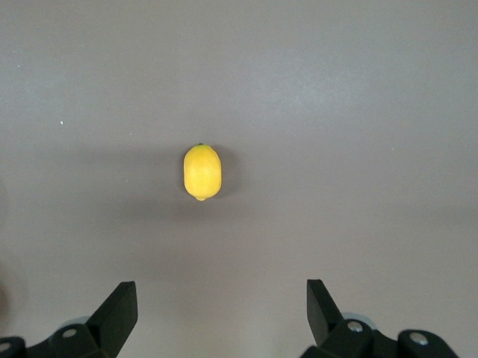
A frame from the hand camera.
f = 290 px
How far sideways must you move the gripper to be aligned with the yellow fruit at (203, 175) (mm)? Reply in plain English.
The side-to-side move that centers the gripper on the yellow fruit at (203, 175) is 43 mm to the left.
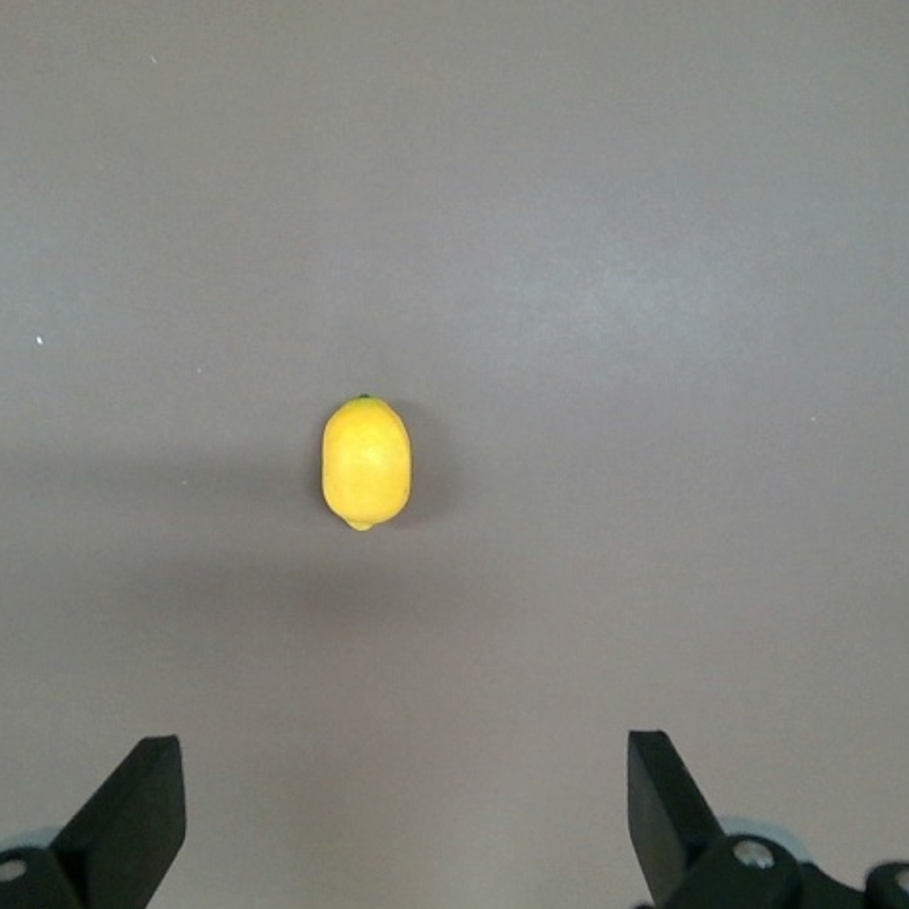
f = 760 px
How far sideways must you move the gripper to be aligned with the yellow fruit at (365, 457) (mm)? Reply in plain English.
The side-to-side move that centers the gripper on the yellow fruit at (365, 457) is 44 mm to the left.
